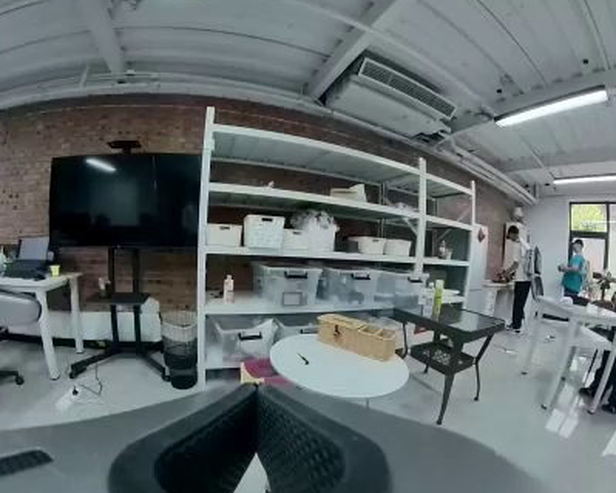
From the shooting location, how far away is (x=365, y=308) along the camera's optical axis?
1.939 m

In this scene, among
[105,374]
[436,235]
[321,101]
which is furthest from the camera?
[436,235]

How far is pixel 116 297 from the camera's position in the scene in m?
1.336

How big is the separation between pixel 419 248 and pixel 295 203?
49.27 inches

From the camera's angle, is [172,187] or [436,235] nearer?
[172,187]

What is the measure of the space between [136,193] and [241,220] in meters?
0.981

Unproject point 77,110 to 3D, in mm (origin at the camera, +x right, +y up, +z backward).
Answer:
(-2178, 1469, -1499)

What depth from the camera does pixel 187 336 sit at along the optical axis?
153.5cm

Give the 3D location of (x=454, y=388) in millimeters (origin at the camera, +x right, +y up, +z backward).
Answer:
(1306, -1154, -1684)

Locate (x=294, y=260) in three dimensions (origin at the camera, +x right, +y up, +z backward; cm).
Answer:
(-13.7, -13.8, -235.1)

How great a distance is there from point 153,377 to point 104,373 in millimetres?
418

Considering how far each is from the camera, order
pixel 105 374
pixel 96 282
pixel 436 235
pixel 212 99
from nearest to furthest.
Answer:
pixel 105 374, pixel 96 282, pixel 212 99, pixel 436 235

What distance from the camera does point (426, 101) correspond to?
2.196 m

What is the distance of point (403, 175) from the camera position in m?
2.387

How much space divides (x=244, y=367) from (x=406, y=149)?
324.5 cm

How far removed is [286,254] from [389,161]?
4.191ft

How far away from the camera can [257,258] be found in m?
2.227

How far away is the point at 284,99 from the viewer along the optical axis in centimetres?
224.3

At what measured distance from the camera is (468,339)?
3.957ft

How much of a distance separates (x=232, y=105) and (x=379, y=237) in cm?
214.1

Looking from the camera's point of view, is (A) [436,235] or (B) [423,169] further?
(A) [436,235]

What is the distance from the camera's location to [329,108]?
2.437 meters

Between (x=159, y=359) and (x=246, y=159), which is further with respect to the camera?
(x=246, y=159)
